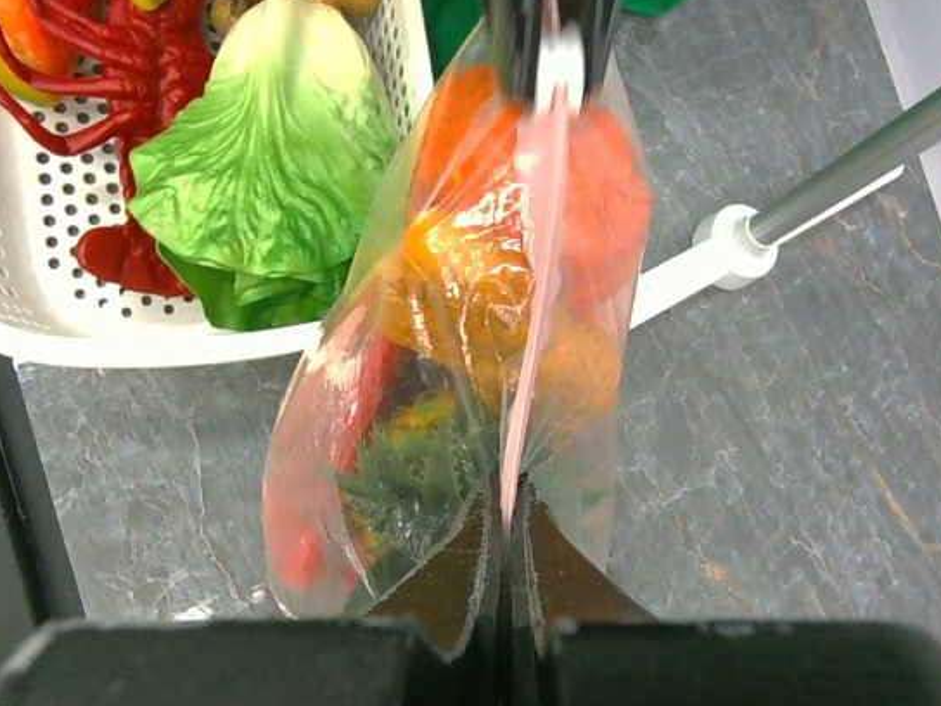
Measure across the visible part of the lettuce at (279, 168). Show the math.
True size ≈ 14.8 cm
Opposite edges: (187, 284), (369, 57)
Size in pixels = √((369 - 187)² + (284 - 57)²) = 291 px
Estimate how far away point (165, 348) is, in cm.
29.7
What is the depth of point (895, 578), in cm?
52.5
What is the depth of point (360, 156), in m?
0.325
